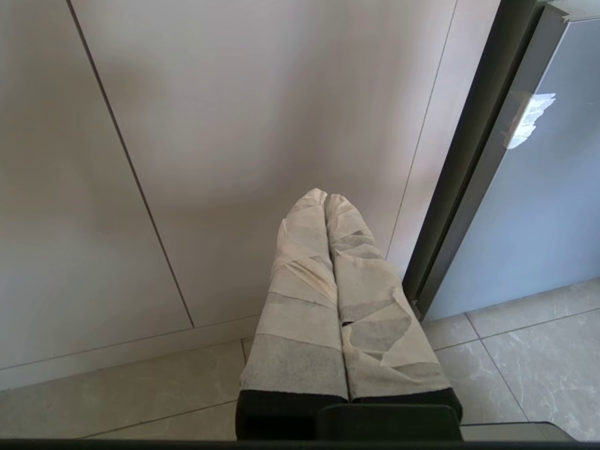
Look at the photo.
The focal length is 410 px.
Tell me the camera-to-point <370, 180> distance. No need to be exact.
approx. 0.72 metres

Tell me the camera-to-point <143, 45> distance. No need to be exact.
approx. 0.44 metres

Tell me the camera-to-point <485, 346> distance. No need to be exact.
approx. 1.04 metres

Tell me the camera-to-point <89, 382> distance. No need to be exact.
approx. 0.94 metres

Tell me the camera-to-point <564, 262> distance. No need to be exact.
approx. 1.00 metres

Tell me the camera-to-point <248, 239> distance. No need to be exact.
approx. 0.74 metres

